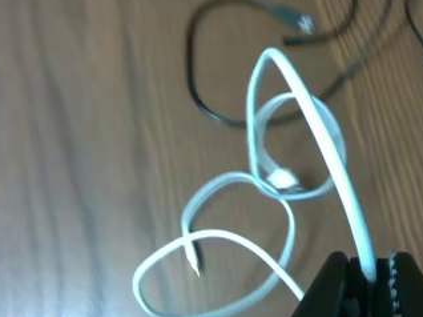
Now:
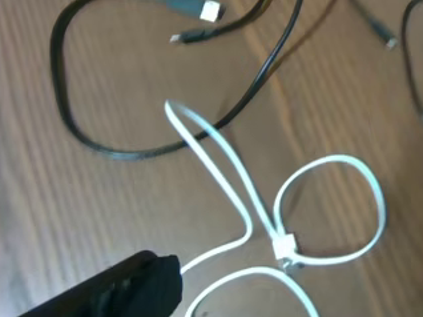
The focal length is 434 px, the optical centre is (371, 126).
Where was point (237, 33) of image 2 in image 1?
[324, 46]
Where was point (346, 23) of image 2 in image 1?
[408, 49]
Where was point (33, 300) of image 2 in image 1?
[154, 221]
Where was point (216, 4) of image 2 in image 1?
[309, 18]
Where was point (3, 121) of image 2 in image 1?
[146, 85]
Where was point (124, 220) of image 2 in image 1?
[225, 172]
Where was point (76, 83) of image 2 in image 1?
[201, 64]
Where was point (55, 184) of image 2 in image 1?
[178, 137]
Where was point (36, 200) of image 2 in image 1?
[163, 147]
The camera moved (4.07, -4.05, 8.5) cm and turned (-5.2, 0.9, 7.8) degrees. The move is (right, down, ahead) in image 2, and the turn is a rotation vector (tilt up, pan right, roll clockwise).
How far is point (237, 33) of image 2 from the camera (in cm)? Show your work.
Match in image 1: (324, 46)
Lens distortion: small
Without the rotation = (324, 46) rotated by (5.2, -0.9, -7.8) degrees = (303, 12)
Disparity in x = 303 - 237 = 66 px
Pixels from centre = 303 - 371 = -68 px
Depth = (focal length * move right - pixels from centre * move ahead) / disparity = (434 * 4.07 - (-68) * 8.5) / 66 = (1766.38 - (-578)) / 66 = 2344.38 / 66 = 35.5 cm
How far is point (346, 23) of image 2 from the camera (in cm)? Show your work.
Match in image 1: (408, 49)
Lens distortion: small
Without the rotation = (408, 49) rotated by (5.2, -0.9, -7.8) degrees = (388, 4)
Disparity in x = 388 - 346 = 42 px
Pixels from centre = 388 - 371 = 17 px
Depth = (focal length * move right - pixels from centre * move ahead) / disparity = (434 * 4.07 - 17 * 8.5) / 42 = (1766.38 - 144.5) / 42 = 1621.88 / 42 = 38.6 cm
